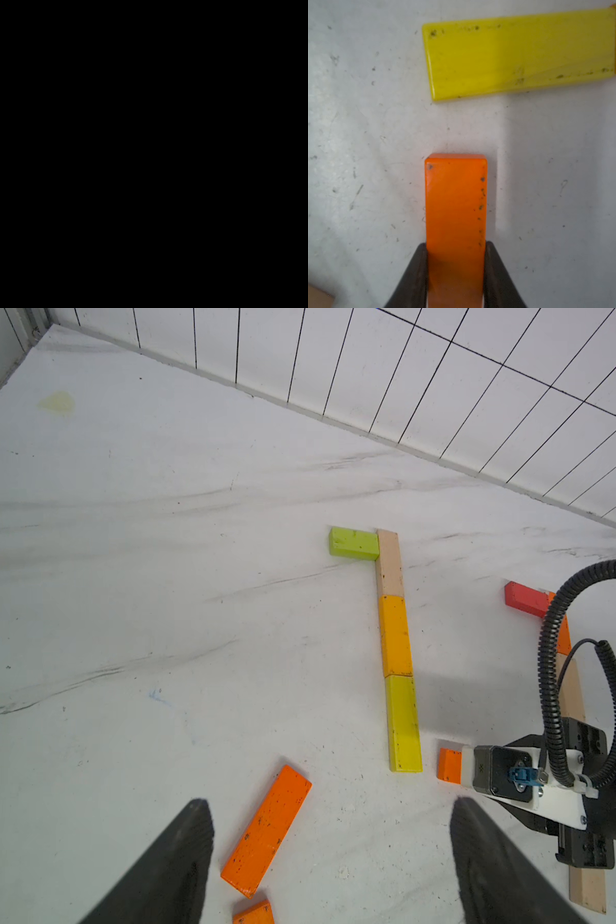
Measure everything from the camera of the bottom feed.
1. Is the green block at (352, 543) within 0.9 inches of the gripper's line of approach? Answer yes or no.
No
2. gripper pushed 9 inches where it points... still short of the pale wooden block at (390, 564)? Answer yes or no.
Yes
3. Which way is the pale wooden block at (390, 564) from the fingertips, left or right, and how far? Answer in a sentence.
The side-to-side move that centers the gripper on the pale wooden block at (390, 564) is 3.2 inches right.
4. How far does the TCP still need to travel forward to reach the level of the green block at (352, 543)? Answer in a sentence.
In the pointing direction, the distance still to close between the jaws and the green block at (352, 543) is 13.6 inches.
